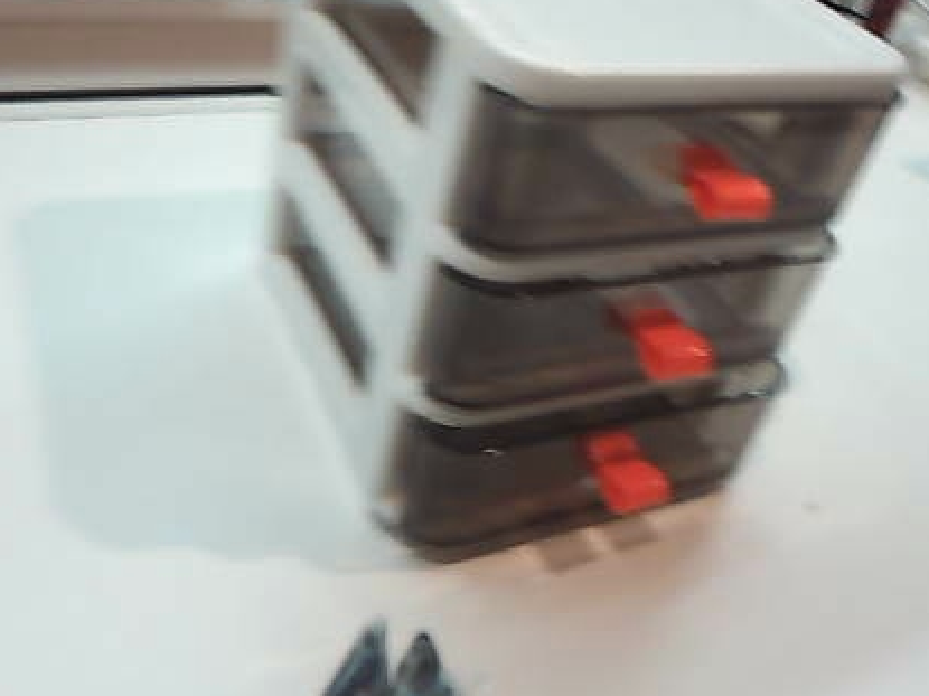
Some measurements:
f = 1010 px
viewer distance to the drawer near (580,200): 25.5 centimetres
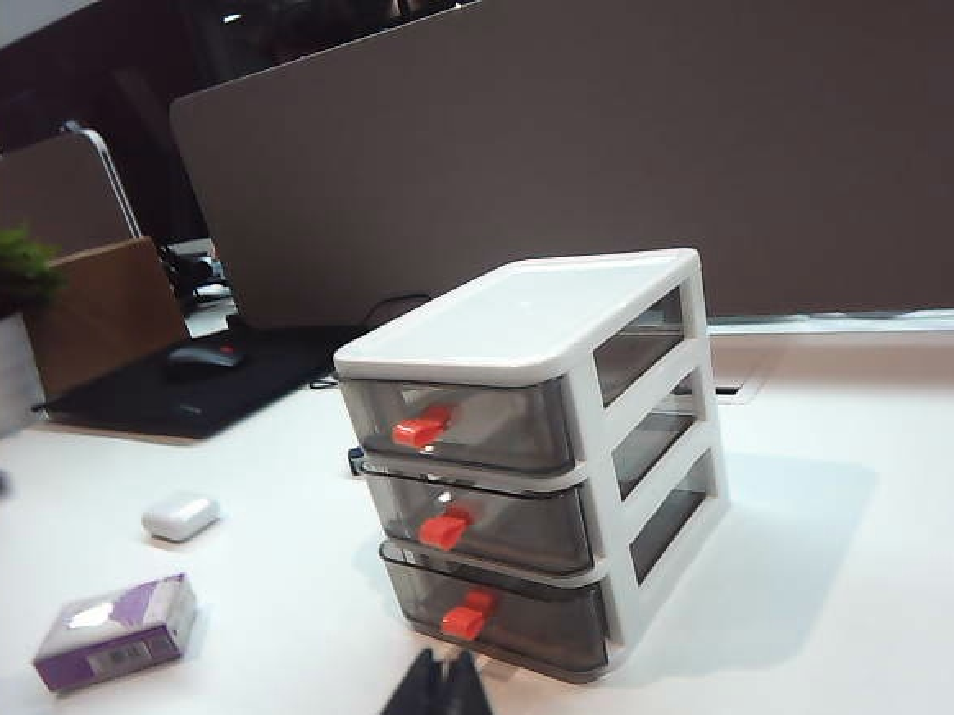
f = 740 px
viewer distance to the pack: 41.5 centimetres
